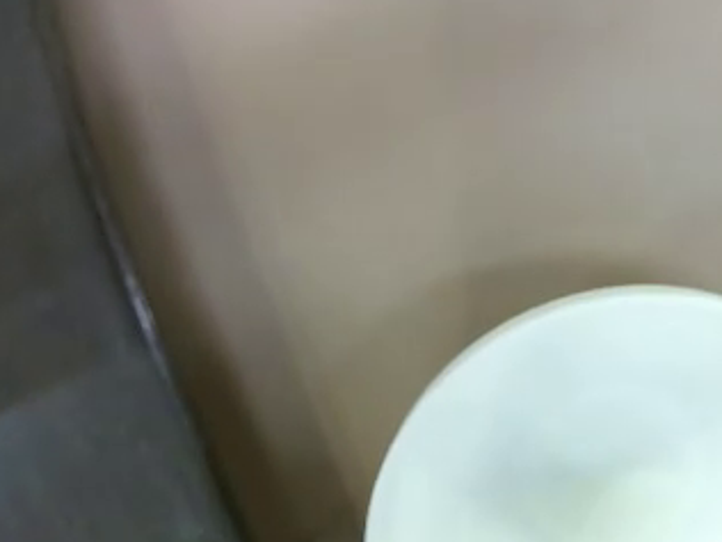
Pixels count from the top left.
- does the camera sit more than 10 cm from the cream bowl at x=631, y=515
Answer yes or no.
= yes
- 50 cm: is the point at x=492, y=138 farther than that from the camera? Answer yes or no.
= no
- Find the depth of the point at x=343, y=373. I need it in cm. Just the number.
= 20.4
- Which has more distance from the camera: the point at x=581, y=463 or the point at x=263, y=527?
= point at x=263, y=527
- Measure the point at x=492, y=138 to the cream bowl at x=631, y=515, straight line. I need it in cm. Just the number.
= 9.5
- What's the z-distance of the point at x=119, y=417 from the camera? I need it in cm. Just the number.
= 21.2
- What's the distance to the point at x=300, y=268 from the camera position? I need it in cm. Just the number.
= 20.1
